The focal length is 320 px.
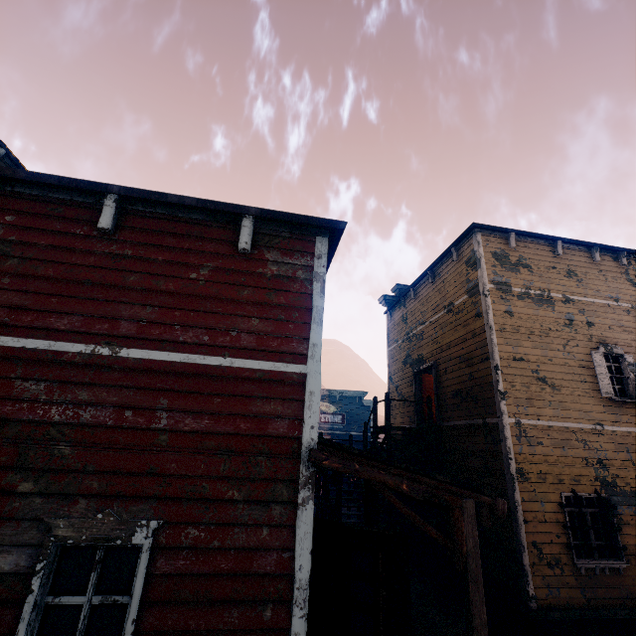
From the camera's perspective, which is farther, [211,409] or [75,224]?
[75,224]

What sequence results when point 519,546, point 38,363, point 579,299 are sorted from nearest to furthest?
point 38,363 < point 519,546 < point 579,299

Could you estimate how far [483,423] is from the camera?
9164 mm

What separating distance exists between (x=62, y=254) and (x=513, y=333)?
418 inches

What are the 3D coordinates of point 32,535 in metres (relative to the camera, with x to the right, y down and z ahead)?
(-2.69, 2.05, 3.00)

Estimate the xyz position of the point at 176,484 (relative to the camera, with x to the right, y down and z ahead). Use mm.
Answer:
(-1485, 1745, 3334)

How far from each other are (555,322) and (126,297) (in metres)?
11.4

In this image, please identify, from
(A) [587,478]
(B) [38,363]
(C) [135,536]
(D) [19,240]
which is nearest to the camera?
(C) [135,536]

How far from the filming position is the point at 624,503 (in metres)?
8.21

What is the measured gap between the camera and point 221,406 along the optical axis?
3664 mm

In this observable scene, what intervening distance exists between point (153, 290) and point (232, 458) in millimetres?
2262

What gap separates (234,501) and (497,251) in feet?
34.9

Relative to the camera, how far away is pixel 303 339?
4117 millimetres

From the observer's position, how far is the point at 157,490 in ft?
10.8

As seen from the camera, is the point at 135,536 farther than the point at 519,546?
No

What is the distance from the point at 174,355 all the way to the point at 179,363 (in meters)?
0.11

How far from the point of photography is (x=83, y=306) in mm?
3795

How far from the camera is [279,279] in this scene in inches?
171

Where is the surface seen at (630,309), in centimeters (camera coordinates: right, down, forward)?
(1037, -28, 1055)

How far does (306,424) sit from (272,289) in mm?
1789

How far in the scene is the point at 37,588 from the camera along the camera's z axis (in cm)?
285

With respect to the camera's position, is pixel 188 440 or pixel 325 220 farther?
pixel 325 220

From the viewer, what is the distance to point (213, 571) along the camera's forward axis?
312 cm
